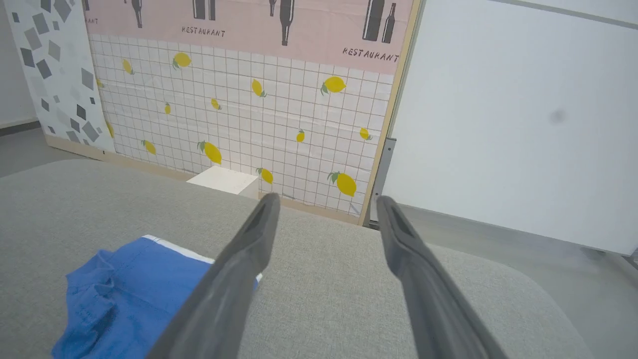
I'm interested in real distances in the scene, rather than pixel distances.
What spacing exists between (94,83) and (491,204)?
1.81 m

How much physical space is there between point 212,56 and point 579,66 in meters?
1.26

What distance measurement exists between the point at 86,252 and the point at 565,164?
1.39 meters

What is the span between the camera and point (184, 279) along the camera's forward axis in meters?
0.26

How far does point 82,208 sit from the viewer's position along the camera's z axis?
1.298 feet

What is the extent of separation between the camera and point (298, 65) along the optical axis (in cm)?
82.4

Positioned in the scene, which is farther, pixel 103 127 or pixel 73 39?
pixel 103 127

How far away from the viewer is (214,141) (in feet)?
3.38

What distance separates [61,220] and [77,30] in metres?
1.10

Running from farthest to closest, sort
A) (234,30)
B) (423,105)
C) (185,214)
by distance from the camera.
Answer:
(423,105)
(234,30)
(185,214)

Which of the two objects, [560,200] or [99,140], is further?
[99,140]

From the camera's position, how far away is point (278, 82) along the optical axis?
2.829 ft

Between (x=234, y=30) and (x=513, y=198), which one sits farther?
(x=513, y=198)

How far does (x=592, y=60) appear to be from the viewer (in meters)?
0.77

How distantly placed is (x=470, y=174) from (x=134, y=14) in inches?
56.92

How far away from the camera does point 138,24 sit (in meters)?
0.90

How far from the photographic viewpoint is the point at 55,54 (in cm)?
104.4

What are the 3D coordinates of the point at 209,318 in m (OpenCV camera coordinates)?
(-0.027, 0.034, 0.059)

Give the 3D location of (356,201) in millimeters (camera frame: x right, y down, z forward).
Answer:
(143, 90, 977)

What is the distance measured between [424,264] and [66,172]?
0.71m

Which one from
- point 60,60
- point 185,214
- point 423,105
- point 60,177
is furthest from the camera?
point 60,60

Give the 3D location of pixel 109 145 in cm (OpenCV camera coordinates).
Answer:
(-104.8, -16.2, 119.2)

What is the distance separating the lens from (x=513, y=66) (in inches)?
32.67
